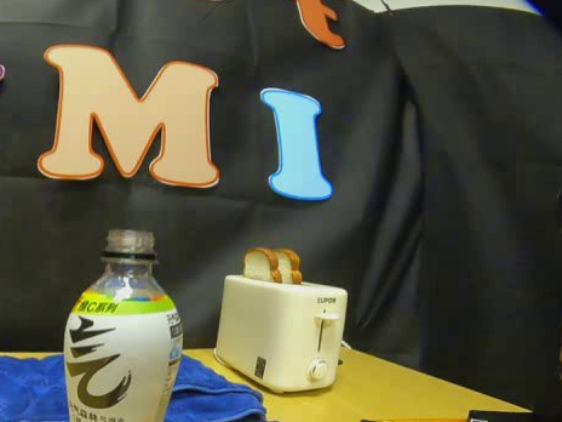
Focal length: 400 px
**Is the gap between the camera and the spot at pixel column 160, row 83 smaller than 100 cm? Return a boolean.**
True

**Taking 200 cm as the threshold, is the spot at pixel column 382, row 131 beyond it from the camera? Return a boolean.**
False

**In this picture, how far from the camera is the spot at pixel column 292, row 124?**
93 cm

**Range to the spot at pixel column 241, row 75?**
90 cm

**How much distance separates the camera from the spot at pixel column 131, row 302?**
16 cm

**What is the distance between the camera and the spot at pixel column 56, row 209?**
58 cm

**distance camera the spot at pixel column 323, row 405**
47 cm

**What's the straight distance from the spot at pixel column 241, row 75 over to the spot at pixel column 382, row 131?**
39 cm

